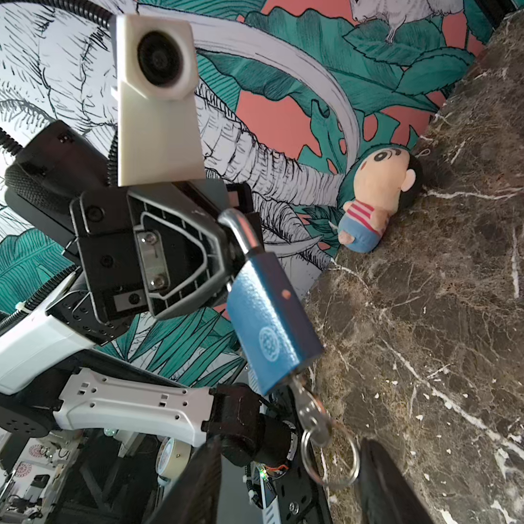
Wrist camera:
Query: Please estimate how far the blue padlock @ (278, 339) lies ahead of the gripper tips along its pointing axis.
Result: 1.5 centimetres
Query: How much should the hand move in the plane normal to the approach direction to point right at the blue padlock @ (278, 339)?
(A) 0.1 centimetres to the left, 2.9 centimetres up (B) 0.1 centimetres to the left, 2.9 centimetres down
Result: (A) 0.1 centimetres to the left, 2.9 centimetres up
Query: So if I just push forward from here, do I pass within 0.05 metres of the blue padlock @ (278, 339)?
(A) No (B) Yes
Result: (B) Yes
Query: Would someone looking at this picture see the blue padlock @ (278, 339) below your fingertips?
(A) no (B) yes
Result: (A) no
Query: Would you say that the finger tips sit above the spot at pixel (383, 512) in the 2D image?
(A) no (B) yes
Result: (B) yes
